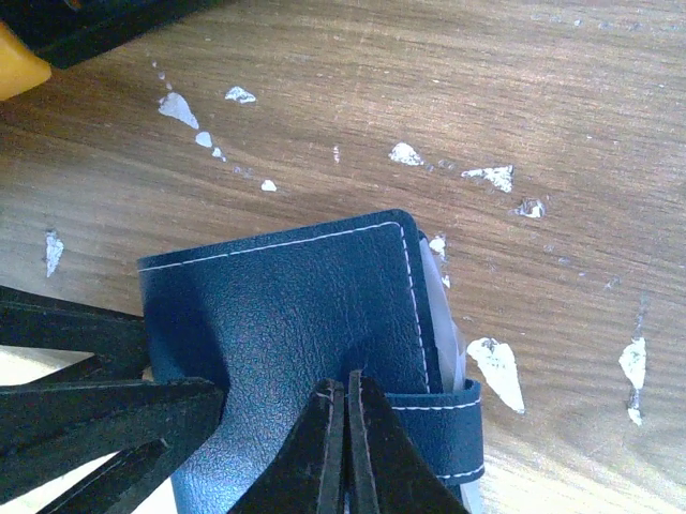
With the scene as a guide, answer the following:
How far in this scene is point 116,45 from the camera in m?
0.09

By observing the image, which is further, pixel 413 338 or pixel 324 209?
pixel 324 209

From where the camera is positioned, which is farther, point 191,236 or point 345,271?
point 191,236

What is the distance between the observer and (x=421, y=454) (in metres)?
0.09

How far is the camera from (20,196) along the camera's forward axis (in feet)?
0.42

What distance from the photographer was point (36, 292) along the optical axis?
0.426ft

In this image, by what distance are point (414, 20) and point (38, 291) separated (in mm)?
137

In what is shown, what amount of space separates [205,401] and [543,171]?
0.10 metres

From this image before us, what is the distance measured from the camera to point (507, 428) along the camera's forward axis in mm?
113

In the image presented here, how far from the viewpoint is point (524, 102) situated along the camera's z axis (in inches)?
4.24

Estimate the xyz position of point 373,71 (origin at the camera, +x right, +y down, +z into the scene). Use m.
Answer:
(0.008, -0.050, 0.112)

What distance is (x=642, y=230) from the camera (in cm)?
10.6

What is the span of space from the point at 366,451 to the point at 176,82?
0.11 m

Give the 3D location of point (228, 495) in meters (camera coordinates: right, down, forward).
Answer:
(-0.029, 0.060, 0.105)

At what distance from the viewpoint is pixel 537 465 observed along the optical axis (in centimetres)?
11.3

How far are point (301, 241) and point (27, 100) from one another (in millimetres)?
101

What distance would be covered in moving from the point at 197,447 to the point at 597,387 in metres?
0.10

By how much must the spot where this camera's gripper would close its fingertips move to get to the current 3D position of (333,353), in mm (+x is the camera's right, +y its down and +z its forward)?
(-3, -10, 3)

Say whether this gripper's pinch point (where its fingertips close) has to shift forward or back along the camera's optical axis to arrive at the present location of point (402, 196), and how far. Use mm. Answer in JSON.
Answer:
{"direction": "forward", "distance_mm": 18}

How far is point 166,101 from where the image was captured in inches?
4.75

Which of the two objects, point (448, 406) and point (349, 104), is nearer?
point (448, 406)

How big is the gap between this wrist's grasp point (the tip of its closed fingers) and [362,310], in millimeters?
21

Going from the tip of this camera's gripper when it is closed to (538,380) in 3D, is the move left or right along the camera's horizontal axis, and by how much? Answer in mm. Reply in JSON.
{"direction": "right", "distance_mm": 51}

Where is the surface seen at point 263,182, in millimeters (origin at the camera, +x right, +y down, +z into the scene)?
(-23, -21, 118)

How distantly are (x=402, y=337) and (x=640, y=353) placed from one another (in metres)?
0.07
